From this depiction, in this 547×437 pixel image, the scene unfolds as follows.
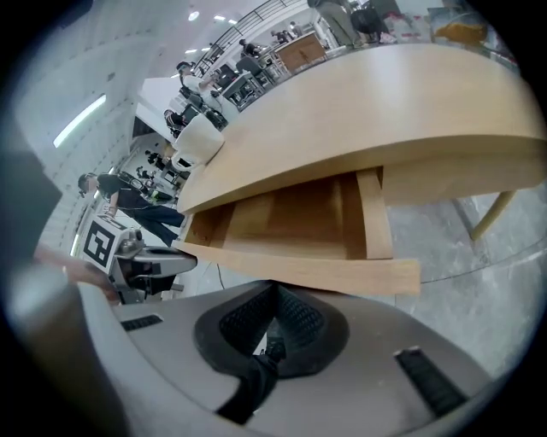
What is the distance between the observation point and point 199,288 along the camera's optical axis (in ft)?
2.921

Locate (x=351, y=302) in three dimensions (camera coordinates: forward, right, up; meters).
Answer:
(0.060, 0.047, -0.055)

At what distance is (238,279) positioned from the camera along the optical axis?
696 millimetres

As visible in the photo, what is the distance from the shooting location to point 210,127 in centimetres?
25.3

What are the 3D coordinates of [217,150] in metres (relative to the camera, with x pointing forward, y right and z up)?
(0.275, -0.133, 0.146)

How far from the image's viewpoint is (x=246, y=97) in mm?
2024

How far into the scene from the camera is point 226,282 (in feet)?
2.445

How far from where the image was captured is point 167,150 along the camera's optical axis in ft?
10.350

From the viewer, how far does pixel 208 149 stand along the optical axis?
262mm

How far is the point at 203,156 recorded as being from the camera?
26.8cm

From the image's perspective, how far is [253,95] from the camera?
1915 millimetres
